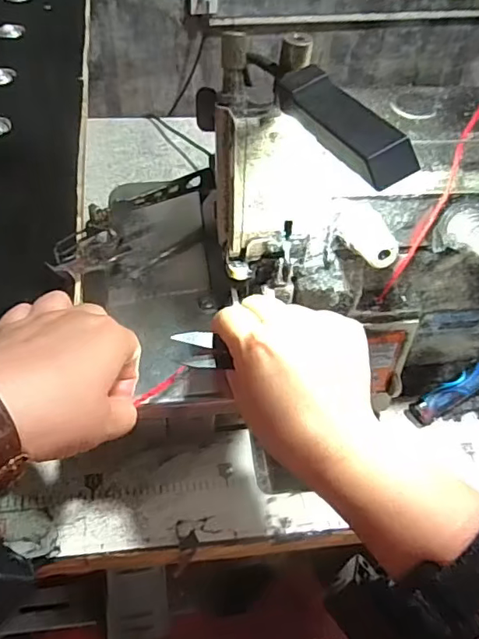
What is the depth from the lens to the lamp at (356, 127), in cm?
25.0
